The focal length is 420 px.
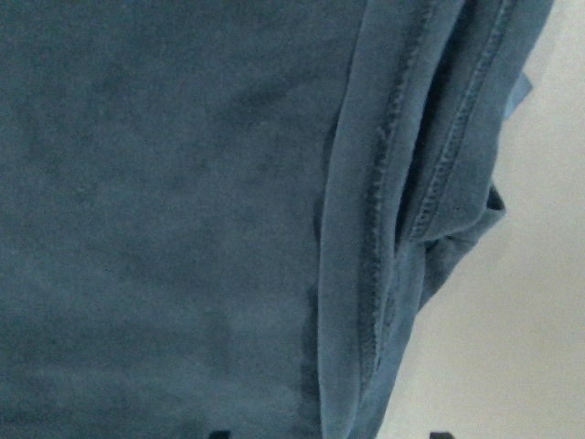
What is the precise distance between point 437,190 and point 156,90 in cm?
10.0

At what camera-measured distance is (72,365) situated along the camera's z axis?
0.157 metres

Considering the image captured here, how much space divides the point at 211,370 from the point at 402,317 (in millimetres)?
75

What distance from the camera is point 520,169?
0.546 ft

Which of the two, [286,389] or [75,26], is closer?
[75,26]

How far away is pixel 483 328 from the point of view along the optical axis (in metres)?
0.185

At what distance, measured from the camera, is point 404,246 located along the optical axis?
14.9 centimetres

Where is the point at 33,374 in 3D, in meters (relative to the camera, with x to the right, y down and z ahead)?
(-0.096, 0.058, 0.156)

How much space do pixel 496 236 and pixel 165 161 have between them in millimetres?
133

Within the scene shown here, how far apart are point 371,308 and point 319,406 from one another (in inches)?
1.92

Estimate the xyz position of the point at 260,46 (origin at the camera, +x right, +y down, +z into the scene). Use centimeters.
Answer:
(-1.1, -5.7, 13.9)

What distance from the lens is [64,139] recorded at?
0.463 feet

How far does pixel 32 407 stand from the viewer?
158mm

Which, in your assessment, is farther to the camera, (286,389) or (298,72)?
(286,389)

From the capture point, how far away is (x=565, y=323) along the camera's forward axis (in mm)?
188

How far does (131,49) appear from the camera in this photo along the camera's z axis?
13.7cm

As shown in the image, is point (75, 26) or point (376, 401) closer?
point (75, 26)

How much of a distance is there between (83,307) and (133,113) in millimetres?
71

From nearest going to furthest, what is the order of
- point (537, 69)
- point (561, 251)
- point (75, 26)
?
point (75, 26) → point (537, 69) → point (561, 251)

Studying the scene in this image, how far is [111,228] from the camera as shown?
0.145 meters

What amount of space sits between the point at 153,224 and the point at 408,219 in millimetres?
88

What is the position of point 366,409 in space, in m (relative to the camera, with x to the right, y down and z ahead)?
(0.030, 0.079, 0.175)

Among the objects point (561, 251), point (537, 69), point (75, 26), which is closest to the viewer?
point (75, 26)
